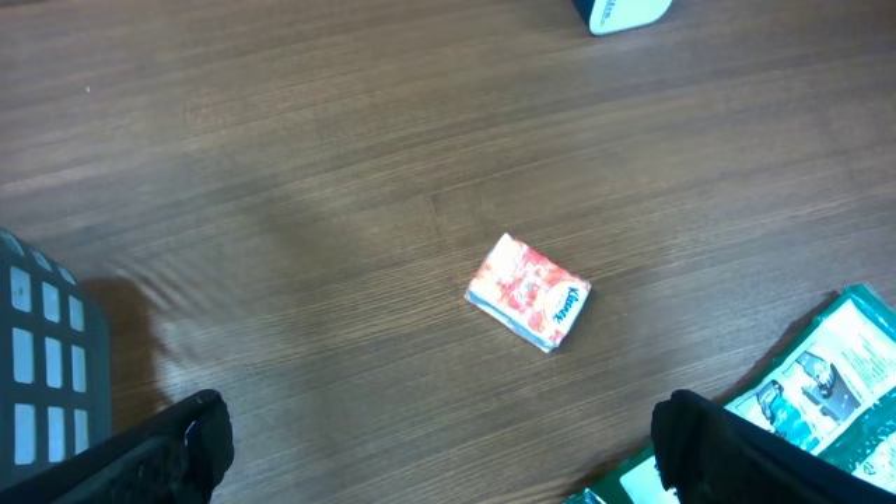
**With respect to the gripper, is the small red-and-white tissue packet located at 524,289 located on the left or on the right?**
Confirmed: right.

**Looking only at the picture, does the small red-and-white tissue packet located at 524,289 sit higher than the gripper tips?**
Yes.

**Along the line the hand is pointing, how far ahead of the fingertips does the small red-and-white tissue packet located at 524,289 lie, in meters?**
Looks like 0.203 m.

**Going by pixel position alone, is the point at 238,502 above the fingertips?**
No.

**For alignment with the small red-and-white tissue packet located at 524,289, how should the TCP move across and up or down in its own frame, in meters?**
It's 0.052 m right and 0.089 m down in the gripper's frame.

